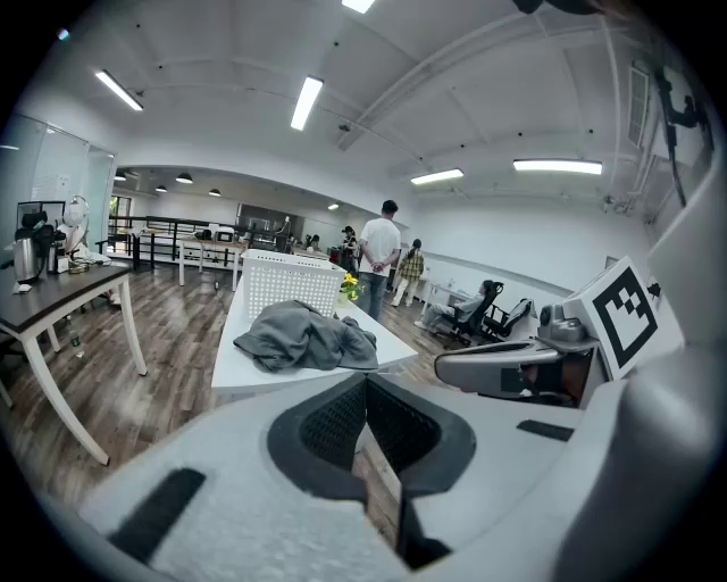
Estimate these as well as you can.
### Estimate the camera's range to pixel (x=507, y=182). Give it in cm.
I'd estimate 258 cm.

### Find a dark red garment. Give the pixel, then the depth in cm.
I can't find the dark red garment in this picture.

### Find the depth of pixel (x=207, y=302). Give it in cm.
Approximately 179 cm.

